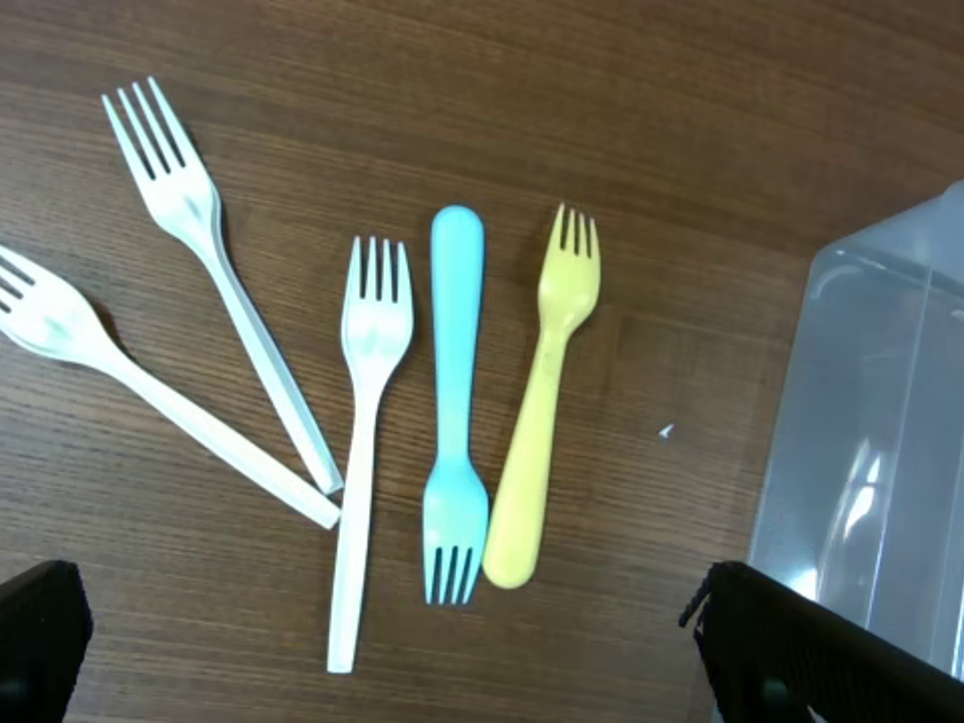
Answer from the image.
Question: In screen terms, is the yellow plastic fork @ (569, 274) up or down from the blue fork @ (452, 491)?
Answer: Up.

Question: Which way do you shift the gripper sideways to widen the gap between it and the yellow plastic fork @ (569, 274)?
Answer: Left.

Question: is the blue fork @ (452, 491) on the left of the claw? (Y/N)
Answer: N.

